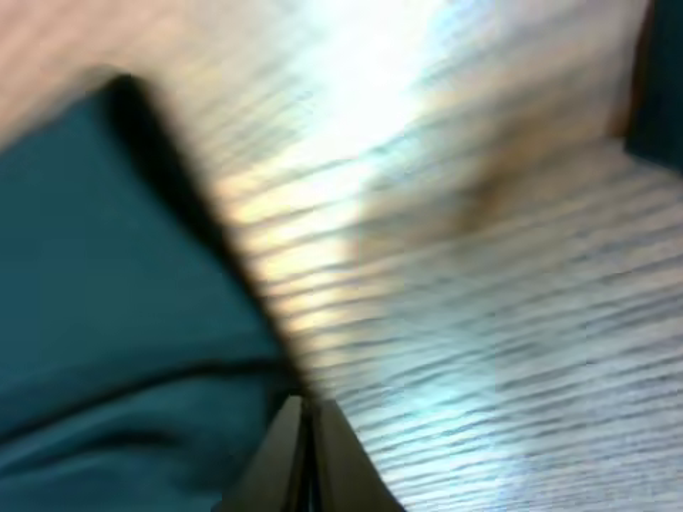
<question>is the spot at (34, 367) more distant from the lens than the spot at (84, 24)
Yes or no?</question>
<answer>yes</answer>
<question>Need depth of the spot at (410, 266) from the camera.</question>
<answer>12.7 centimeters</answer>
<question>What's the distance from my viewpoint to the spot at (346, 152)?</question>
<answer>12.1 centimeters</answer>
<question>I'd like to know the distance between the spot at (346, 152) and the spot at (576, 275).</question>
<answer>6.5 centimeters</answer>
<question>please estimate depth for the spot at (417, 356)</question>
<answer>13.6 centimeters</answer>
<question>Say the depth of the spot at (350, 286).</question>
<answer>13.3 centimeters</answer>
<question>Report the point-to-point distance between the spot at (410, 266) and the spot at (34, 367).</question>
<answer>15.3 centimeters</answer>
